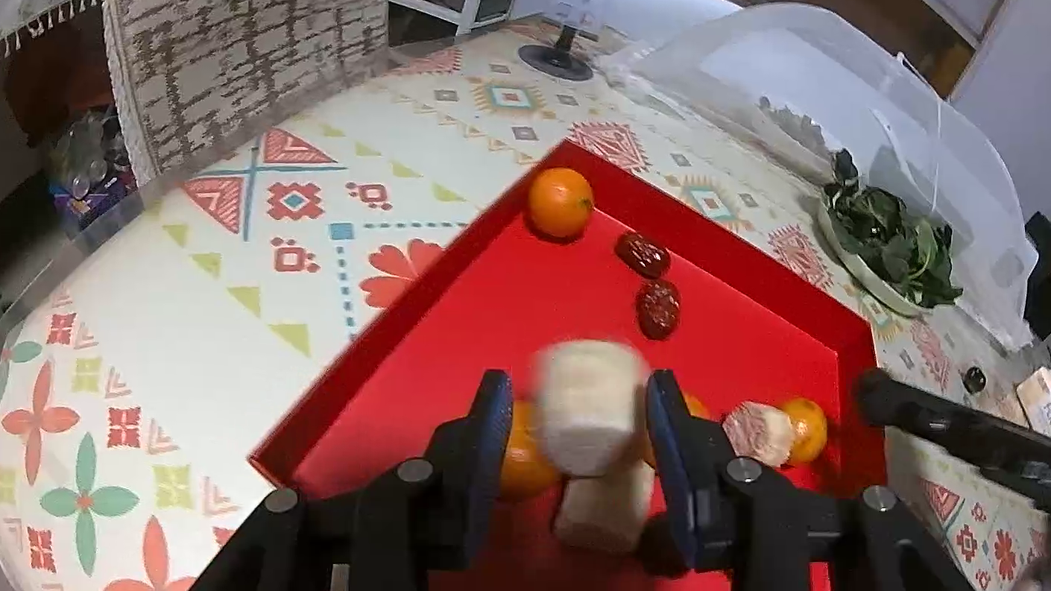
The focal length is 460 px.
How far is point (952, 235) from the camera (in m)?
0.42
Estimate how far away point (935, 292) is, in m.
0.35
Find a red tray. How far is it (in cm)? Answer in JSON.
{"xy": [759, 334], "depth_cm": 25.8}
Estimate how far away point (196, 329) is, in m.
0.14
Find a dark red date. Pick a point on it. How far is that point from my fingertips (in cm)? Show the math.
Where the fingertips would meet: pixel (579, 382), depth ≈ 13.1 cm
Dark red date: pixel (656, 304), depth ≈ 22.1 cm
Ahead = object depth - fingertip depth = 22.1 - 13.1 = 9.0 cm
Right of the fingertips ≈ 3.7 cm
Down from the fingertips ≈ -1.5 cm
Total distance = √(ahead² + right² + down²) = √(9.0² + 3.7² + (-1.5)²) = 9.8 cm
